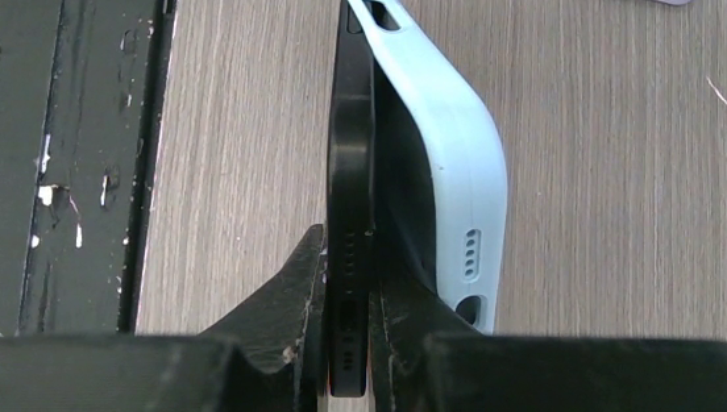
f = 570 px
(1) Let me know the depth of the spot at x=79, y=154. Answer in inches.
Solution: 14.2 inches
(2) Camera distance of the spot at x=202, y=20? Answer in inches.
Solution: 14.6 inches
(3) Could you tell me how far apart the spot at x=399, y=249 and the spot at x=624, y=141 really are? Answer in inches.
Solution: 13.0 inches
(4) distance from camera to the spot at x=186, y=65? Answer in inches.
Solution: 14.5 inches
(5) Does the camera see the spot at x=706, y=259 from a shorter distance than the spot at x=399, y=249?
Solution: nope
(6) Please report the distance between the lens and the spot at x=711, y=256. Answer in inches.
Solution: 15.0 inches
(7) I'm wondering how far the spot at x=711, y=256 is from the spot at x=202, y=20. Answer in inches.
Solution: 14.8 inches
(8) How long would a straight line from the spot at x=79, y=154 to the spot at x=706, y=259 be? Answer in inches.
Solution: 16.4 inches
